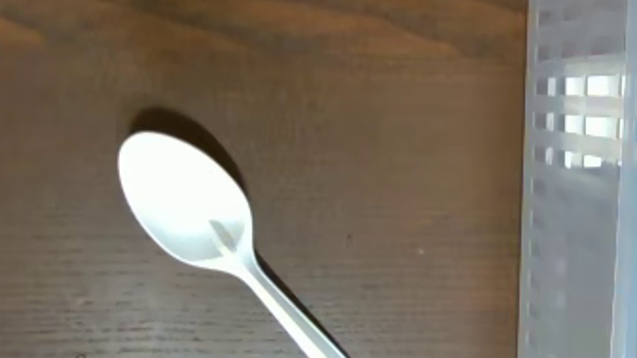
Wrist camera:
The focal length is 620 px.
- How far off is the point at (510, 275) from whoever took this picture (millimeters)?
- It's 274 millimeters away.
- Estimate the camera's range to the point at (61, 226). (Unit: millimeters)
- It's roughly 241 millimeters from the lens.
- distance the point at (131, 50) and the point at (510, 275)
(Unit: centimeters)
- Close to 18.6 centimeters.
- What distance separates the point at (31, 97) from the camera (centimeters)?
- Maybe 23.3 centimeters.
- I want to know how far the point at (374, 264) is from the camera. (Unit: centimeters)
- Looks like 26.3 centimeters.
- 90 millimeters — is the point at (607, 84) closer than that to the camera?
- No.
